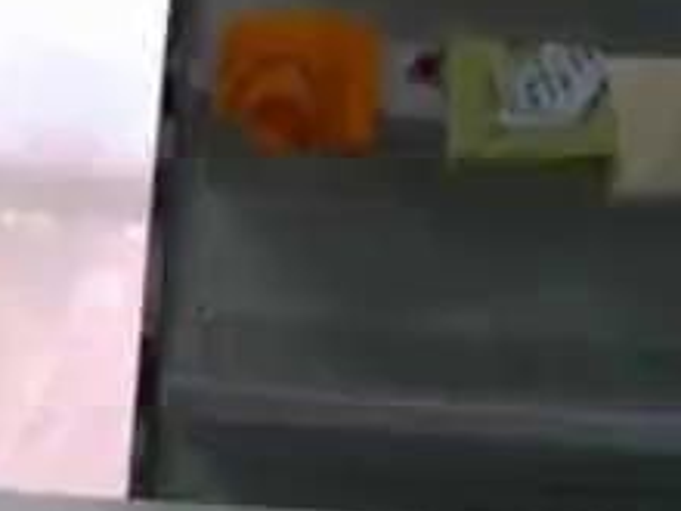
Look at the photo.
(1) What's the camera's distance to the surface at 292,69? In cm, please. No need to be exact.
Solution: 112 centimetres.
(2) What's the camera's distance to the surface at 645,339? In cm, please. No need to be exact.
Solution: 165 centimetres.
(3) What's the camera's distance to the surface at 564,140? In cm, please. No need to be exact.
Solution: 118 centimetres.
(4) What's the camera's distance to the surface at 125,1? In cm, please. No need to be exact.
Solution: 165 centimetres.
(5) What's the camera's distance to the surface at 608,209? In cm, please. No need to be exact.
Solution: 161 centimetres.
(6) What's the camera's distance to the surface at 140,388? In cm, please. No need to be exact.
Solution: 104 centimetres.
